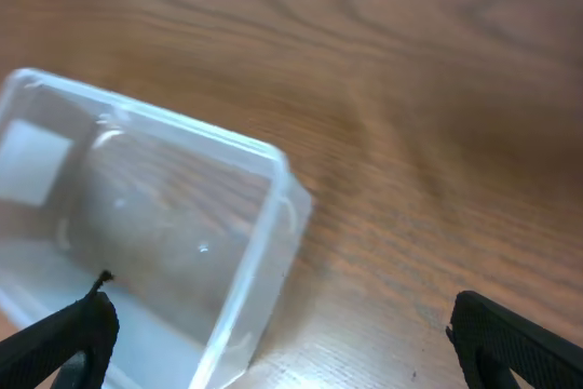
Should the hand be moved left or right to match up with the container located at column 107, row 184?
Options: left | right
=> left
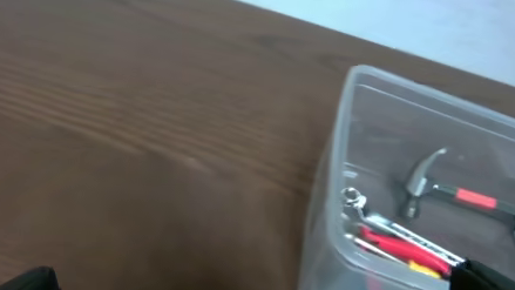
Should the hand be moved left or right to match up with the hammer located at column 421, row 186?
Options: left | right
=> right
